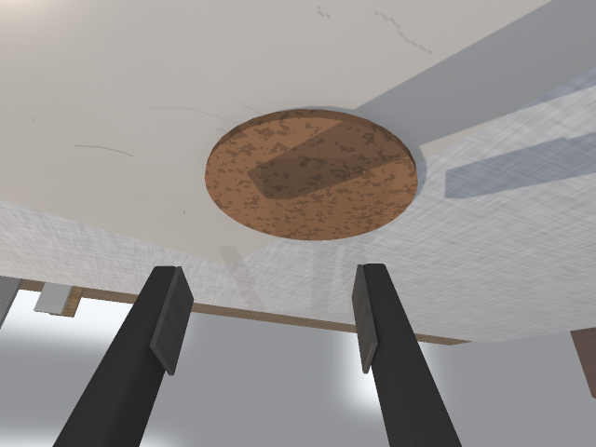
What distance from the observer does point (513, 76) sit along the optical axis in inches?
3.74

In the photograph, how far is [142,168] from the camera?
0.142m

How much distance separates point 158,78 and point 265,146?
4.0 cm

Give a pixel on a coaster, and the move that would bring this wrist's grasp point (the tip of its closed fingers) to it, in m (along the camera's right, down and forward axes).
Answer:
(311,175), offset (0.017, -0.044, 0.000)

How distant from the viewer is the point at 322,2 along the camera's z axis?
80 millimetres

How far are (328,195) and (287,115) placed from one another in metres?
0.047

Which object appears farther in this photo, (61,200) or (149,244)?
(149,244)

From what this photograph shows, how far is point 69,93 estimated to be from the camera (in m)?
0.108

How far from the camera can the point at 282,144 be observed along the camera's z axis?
11.9 centimetres

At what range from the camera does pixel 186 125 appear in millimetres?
119

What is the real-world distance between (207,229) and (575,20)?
0.173 metres

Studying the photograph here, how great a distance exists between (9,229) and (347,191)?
0.702 feet

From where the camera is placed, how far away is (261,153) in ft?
0.406

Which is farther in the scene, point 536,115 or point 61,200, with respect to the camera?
point 61,200

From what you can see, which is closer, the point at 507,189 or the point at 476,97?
the point at 476,97

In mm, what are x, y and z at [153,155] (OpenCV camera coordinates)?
(-60, -28, 134)

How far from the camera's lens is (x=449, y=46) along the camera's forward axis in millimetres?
88

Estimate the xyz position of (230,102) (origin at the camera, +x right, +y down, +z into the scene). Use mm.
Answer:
(-23, -40, 109)
